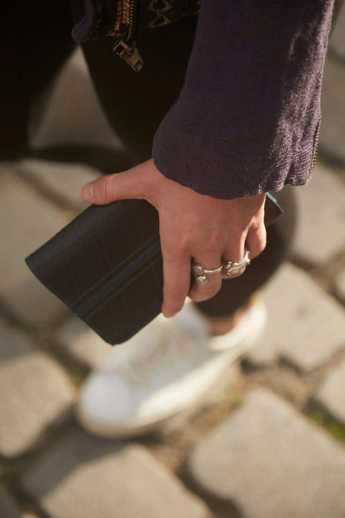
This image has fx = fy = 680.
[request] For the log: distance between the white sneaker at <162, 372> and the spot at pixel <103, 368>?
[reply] Somewhere around 6.1 centimeters.
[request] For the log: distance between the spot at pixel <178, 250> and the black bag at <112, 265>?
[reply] Somewhere around 6.7 centimeters.
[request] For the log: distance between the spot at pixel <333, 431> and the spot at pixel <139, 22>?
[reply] Somewhere around 45.5 centimeters.
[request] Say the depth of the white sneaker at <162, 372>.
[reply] 70.5 centimeters or so.
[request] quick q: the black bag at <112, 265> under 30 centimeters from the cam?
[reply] No.
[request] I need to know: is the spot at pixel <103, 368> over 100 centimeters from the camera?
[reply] No.
